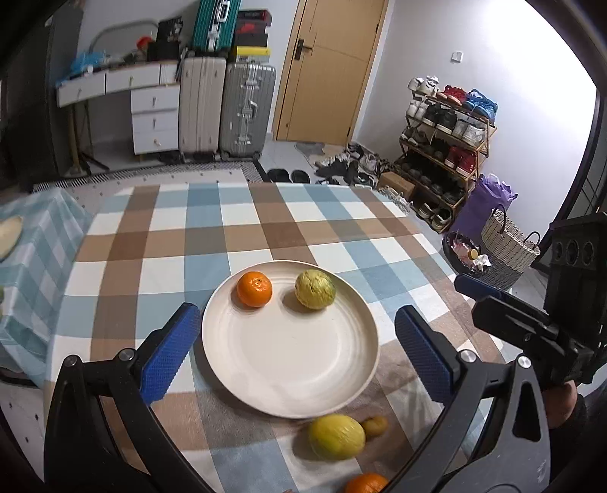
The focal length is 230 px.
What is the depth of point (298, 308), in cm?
28.5
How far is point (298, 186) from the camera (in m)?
0.549
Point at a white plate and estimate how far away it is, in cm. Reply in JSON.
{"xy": [289, 360], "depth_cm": 23.1}
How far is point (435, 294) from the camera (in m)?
0.355
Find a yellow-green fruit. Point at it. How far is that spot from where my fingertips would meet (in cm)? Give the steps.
Where the fingertips would meet: pixel (296, 298), depth ~ 13.1 cm
Yellow-green fruit: pixel (315, 290), depth ~ 26.2 cm
Forward = object depth - fingertip depth = 26.2 - 13.1 = 13.1 cm
Right of the fingertips ~ 2.1 cm
Down from the fingertips ~ 2.6 cm
Straight-line distance = sqrt(forward**2 + right**2 + down**2) = sqrt(13.1**2 + 2.1**2 + 2.6**2) = 13.5 cm
